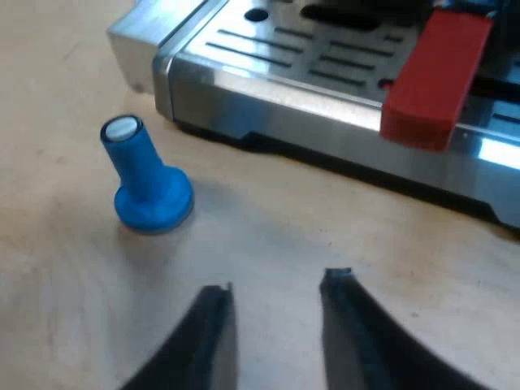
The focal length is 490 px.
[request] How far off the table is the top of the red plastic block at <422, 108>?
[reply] 15.6 cm
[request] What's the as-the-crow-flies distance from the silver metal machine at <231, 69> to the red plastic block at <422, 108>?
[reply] 19.9 cm
